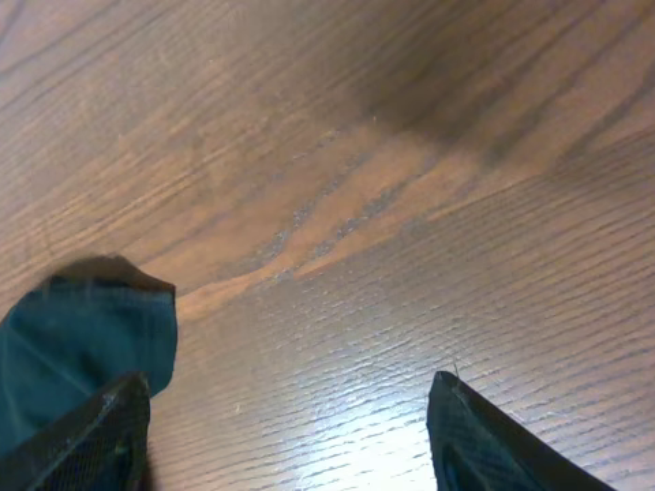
Input: how far in front of the tool tip is the cloth near (89, 329), along the approach
Answer in a sentence.
Output: Ignoring sideways offset, the cloth near (89, 329) is ahead of the fingertips along the approach axis by 171 millimetres.
Input: Tell me whether the cloth near (89, 329) is left or right of the end effector. Tell me briefly.
Output: The cloth near (89, 329) lies to the gripper's left.
